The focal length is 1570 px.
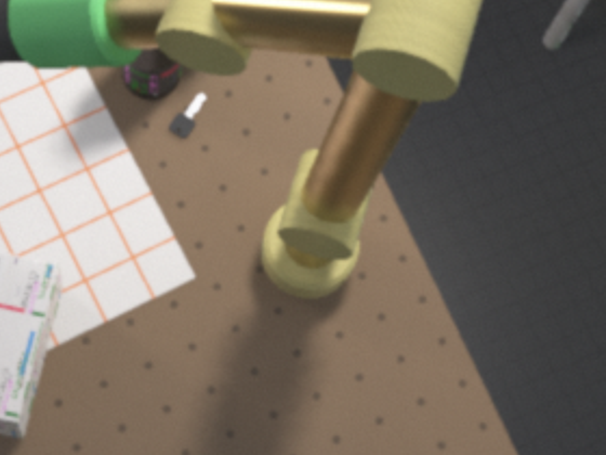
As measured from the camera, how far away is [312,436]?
4.225ft

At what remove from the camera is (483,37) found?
2.437 m

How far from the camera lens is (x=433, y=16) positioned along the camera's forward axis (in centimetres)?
84.6

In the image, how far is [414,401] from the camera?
1305 mm

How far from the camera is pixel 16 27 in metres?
1.026

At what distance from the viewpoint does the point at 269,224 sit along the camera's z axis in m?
1.303
